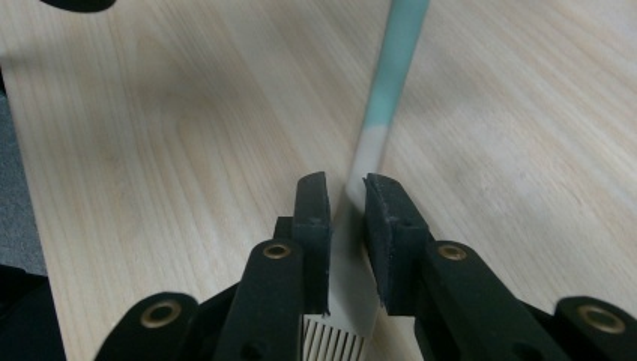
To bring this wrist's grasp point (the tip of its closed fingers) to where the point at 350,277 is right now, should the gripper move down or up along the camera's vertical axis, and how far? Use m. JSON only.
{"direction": "down", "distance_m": 0.020}

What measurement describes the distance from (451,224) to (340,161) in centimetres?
4.4

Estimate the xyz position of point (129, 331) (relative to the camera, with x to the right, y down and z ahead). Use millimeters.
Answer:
(-30, 24, 52)

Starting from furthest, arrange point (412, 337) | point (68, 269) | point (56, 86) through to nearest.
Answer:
point (56, 86) → point (68, 269) → point (412, 337)

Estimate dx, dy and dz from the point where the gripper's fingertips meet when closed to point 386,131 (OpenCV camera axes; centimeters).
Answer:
(1.7, -2.5, 0.9)

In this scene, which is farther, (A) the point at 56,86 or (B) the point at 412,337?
(A) the point at 56,86

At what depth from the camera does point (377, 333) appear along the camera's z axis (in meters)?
0.10

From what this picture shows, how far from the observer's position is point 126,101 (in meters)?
0.14

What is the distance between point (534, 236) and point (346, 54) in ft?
0.31

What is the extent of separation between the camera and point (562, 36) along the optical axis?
12.4cm

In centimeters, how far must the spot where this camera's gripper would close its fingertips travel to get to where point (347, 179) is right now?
0.7

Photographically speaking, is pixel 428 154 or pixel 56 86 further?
pixel 56 86

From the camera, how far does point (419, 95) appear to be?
0.409 feet

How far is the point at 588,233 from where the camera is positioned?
10.3 cm

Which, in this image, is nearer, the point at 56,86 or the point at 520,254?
the point at 520,254

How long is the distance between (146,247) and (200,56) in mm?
84

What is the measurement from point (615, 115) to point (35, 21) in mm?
257

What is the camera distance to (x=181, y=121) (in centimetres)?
13.5

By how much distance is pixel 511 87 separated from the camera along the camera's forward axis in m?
0.12

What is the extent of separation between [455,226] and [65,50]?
0.19 metres

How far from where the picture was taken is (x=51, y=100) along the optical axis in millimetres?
147

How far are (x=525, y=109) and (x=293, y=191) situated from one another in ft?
0.29

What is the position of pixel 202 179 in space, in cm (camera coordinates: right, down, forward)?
(-4.5, 0.0, 12.6)

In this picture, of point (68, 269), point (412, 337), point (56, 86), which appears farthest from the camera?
point (56, 86)

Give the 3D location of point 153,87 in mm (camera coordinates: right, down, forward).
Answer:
(-71, -40, 142)

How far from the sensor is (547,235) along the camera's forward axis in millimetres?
104

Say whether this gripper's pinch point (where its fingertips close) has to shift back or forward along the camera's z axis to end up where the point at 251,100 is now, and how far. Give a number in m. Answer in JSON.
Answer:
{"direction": "forward", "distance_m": 0.021}
